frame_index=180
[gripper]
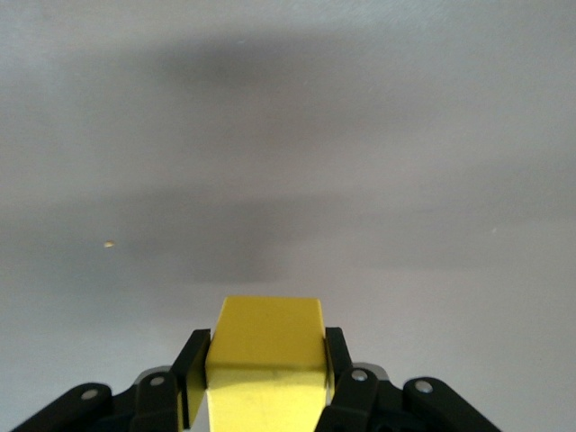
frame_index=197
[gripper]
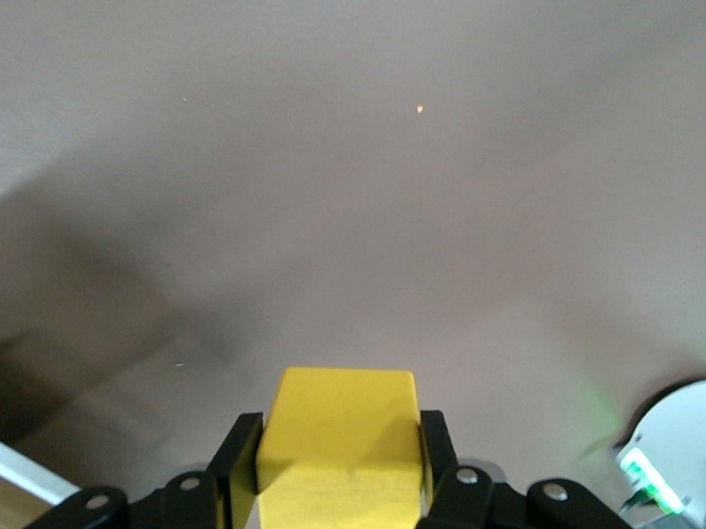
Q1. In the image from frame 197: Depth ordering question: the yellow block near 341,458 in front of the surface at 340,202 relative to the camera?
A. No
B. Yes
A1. B

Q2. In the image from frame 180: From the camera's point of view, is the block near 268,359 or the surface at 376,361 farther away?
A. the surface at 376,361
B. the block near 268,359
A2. A

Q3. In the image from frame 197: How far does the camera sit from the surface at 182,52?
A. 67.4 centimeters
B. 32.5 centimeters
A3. B

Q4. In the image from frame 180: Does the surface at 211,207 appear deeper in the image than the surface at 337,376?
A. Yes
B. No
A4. A

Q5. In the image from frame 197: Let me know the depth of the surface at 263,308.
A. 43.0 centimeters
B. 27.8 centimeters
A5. A

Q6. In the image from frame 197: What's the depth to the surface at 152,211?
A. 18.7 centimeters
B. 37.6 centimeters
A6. B

